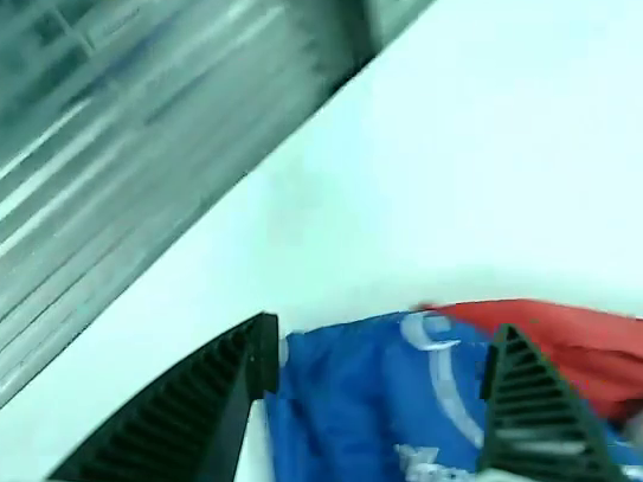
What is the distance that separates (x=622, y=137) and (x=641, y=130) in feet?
0.04

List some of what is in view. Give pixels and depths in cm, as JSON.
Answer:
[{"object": "red shirt", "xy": [565, 332], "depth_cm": 30.7}, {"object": "blue shirt", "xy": [375, 438], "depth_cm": 31.3}]

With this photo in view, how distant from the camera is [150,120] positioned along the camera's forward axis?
467mm

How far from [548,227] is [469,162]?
0.231 ft

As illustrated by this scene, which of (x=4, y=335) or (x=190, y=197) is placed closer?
(x=4, y=335)

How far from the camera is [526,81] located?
398mm

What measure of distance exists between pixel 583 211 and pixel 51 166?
39.1 cm

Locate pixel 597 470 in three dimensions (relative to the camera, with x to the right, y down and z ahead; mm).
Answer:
(41, 34, 81)

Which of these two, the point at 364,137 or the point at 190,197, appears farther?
the point at 190,197

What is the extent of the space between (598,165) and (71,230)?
41.2cm

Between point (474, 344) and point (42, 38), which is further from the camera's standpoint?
point (42, 38)

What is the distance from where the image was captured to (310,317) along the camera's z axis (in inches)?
14.12

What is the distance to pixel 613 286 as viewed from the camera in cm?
32.1

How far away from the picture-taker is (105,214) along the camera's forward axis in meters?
0.48

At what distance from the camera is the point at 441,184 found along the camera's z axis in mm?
378

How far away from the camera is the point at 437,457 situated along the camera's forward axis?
0.29 metres

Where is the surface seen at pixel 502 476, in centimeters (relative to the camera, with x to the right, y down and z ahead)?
(2.6, 3.3, 7.7)

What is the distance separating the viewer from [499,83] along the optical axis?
403 mm
